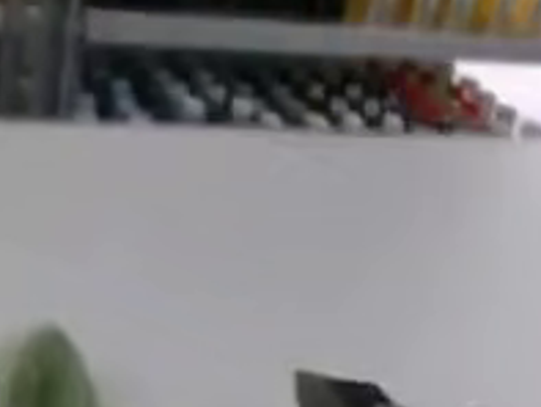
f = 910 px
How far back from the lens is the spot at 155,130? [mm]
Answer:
roughly 680 mm
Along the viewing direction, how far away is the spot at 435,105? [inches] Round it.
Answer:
roughly 61 in
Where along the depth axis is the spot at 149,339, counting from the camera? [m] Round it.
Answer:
roughly 0.45 m
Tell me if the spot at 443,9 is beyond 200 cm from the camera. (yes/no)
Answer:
no
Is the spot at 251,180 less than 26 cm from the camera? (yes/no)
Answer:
no
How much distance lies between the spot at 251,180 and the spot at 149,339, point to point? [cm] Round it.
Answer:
roughly 22 cm
